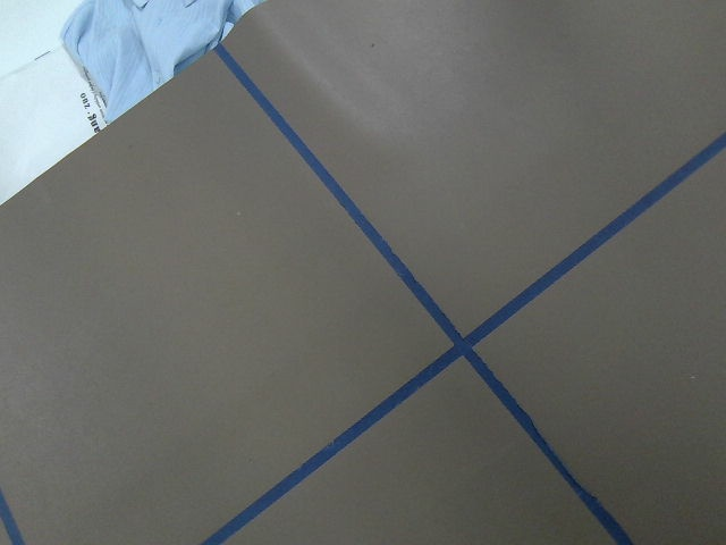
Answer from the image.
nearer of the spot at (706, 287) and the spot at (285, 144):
spot at (706, 287)
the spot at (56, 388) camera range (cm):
47.7
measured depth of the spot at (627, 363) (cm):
40.9
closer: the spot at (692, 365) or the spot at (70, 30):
spot at (692, 365)
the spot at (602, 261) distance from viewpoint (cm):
43.2
